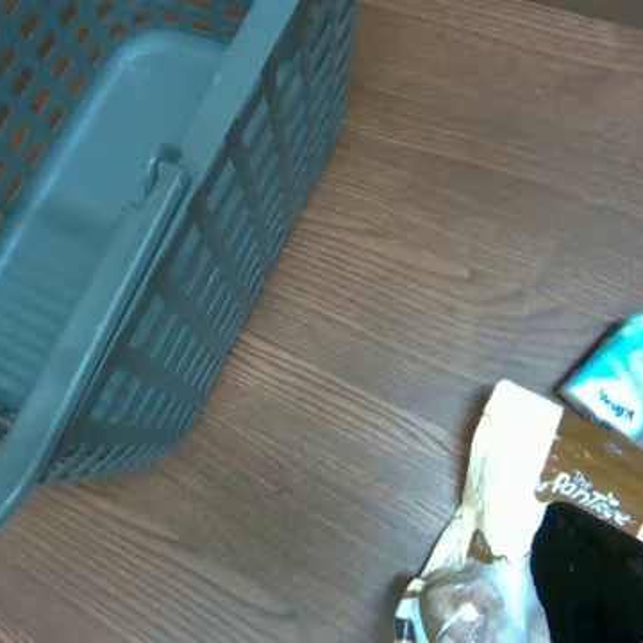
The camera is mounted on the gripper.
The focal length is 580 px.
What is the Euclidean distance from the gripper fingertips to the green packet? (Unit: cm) 38.1
